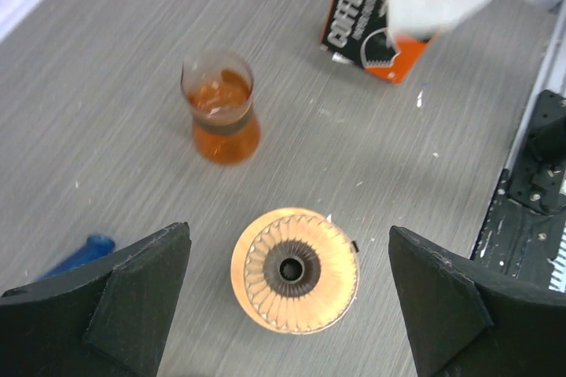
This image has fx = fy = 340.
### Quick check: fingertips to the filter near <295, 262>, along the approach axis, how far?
83 mm

